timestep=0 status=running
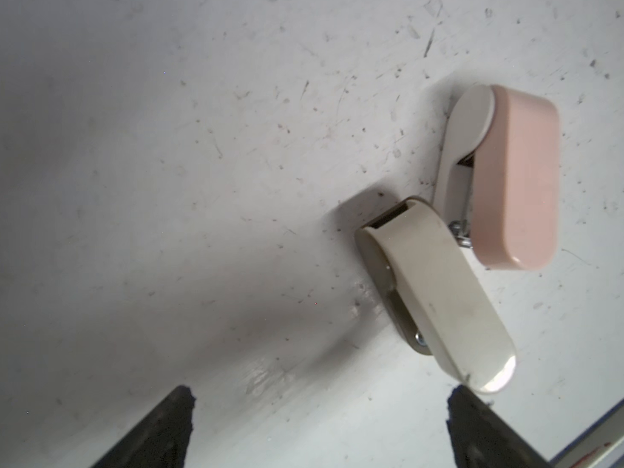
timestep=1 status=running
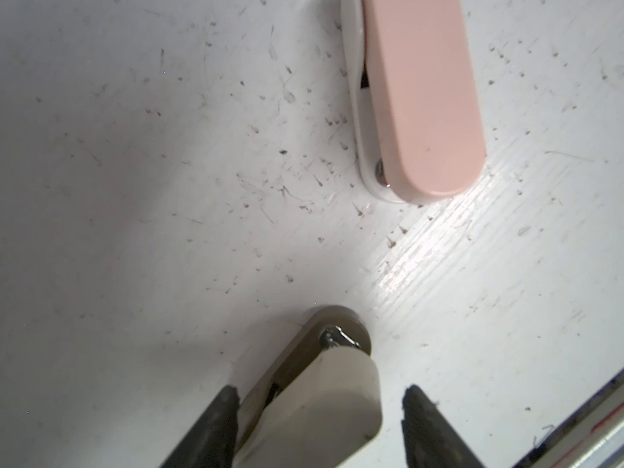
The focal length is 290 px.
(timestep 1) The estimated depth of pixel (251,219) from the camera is 0.11 m.
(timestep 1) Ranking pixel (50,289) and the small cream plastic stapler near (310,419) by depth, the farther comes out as pixel (50,289).
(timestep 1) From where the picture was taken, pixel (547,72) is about 0.10 m away.
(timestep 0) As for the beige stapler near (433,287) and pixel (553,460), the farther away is pixel (553,460).
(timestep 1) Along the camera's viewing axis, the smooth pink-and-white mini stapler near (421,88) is 0.07 m out.
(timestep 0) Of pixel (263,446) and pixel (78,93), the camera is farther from pixel (263,446).
